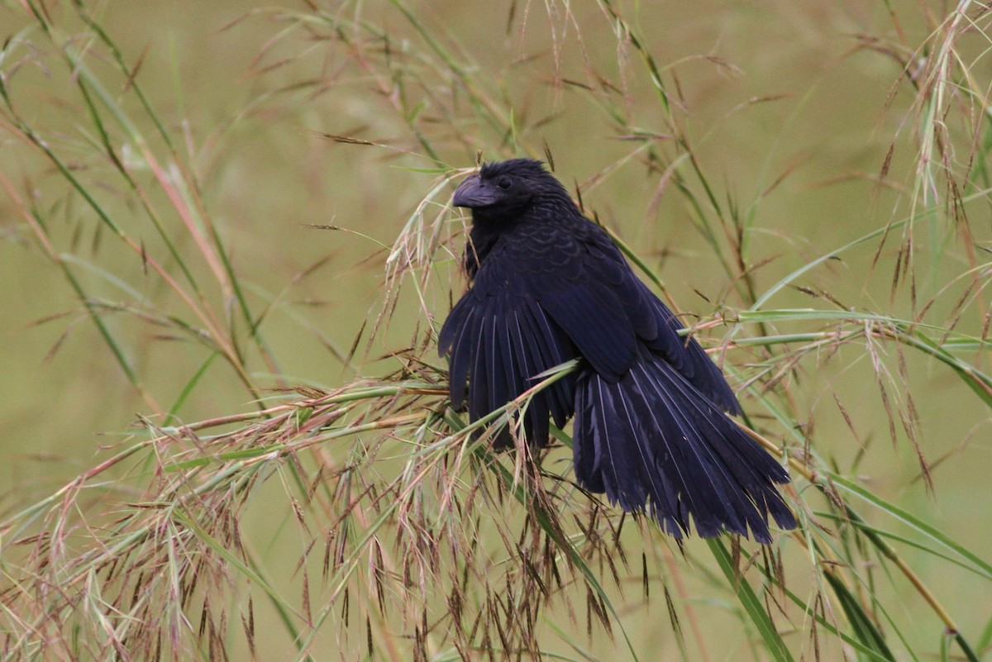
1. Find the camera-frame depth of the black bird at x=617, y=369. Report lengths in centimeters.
About 97.0cm
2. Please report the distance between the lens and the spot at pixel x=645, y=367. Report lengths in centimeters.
About 98.8cm
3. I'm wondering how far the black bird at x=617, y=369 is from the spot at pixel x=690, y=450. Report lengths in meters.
About 0.090m
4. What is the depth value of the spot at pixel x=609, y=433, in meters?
About 0.907m
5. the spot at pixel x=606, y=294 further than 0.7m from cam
Yes
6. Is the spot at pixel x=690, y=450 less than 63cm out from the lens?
No
